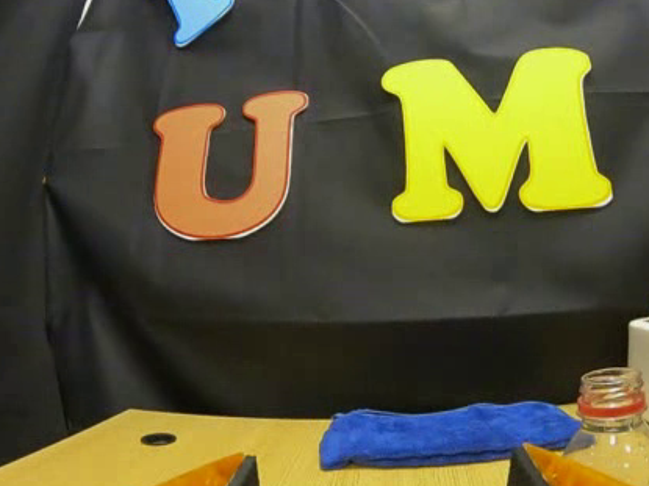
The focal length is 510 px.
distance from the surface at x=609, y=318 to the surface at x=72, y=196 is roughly 97.4 centimetres
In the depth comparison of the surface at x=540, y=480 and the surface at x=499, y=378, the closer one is the surface at x=540, y=480.
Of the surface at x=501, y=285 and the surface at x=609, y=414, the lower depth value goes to the surface at x=609, y=414.
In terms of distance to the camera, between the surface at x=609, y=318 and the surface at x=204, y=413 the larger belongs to the surface at x=204, y=413.
